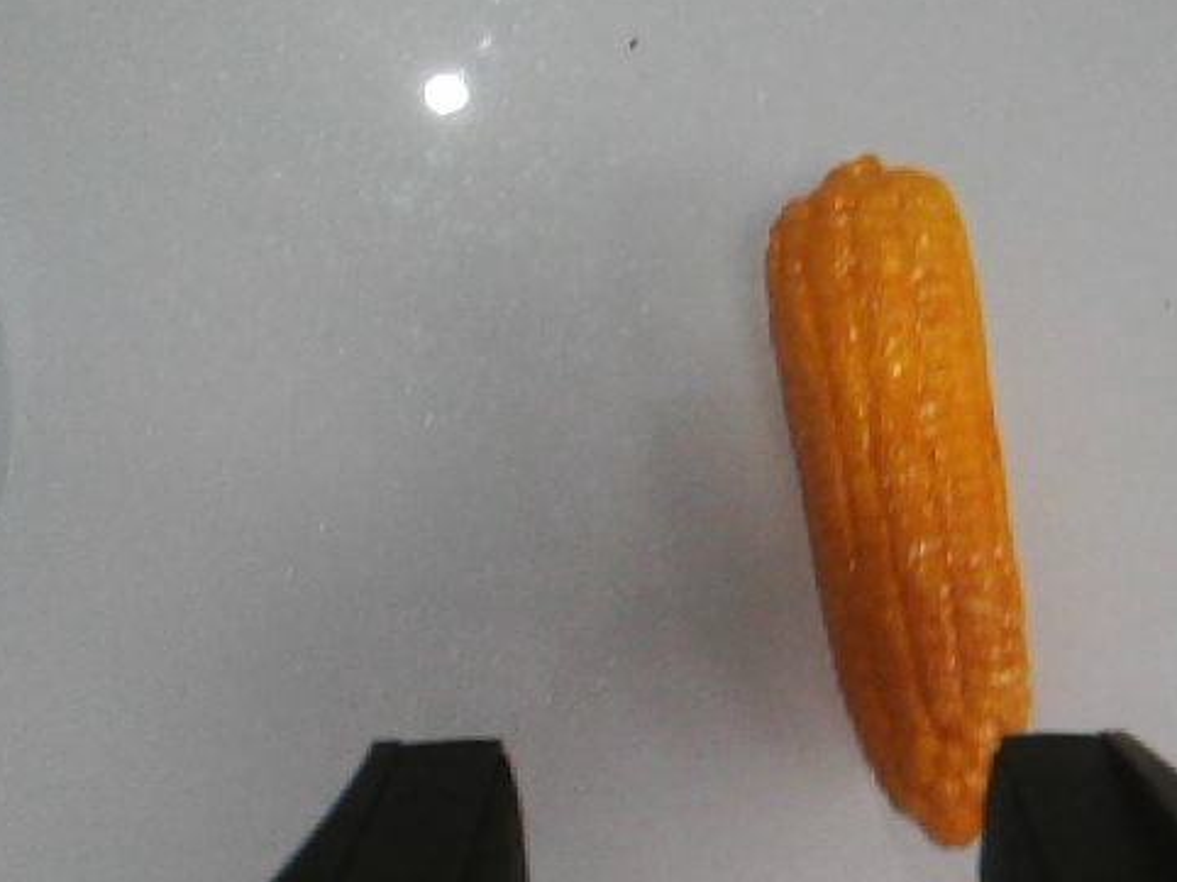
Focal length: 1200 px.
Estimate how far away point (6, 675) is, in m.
0.265
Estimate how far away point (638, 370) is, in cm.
28.2
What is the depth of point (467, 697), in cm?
26.6
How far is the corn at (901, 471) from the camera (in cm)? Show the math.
Physical span ≈ 14.2 cm
Edges: (850, 162), (964, 844)
Span in the image = √((964 - 850)² + (844 - 162)²) = 691 px
Depth = focal length × physical span / span in the image = 1200 × 14.2 / 691 = 24.7 cm
